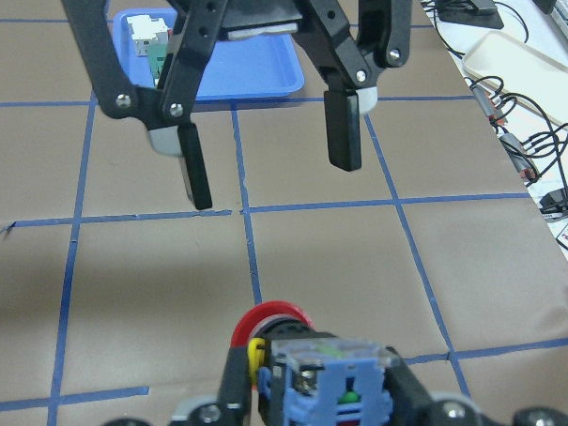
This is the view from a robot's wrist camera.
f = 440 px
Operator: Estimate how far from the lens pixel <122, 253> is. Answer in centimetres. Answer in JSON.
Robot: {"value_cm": 59.0}
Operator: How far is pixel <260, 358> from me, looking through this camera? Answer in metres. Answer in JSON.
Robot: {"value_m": 0.165}
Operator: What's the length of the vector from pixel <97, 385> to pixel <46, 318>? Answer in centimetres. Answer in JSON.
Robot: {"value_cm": 10.8}
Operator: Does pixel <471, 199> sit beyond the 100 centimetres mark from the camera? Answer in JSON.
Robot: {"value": false}
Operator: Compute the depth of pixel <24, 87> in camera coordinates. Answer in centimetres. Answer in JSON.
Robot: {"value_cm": 75.1}
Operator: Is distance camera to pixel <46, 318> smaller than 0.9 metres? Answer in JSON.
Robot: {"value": true}
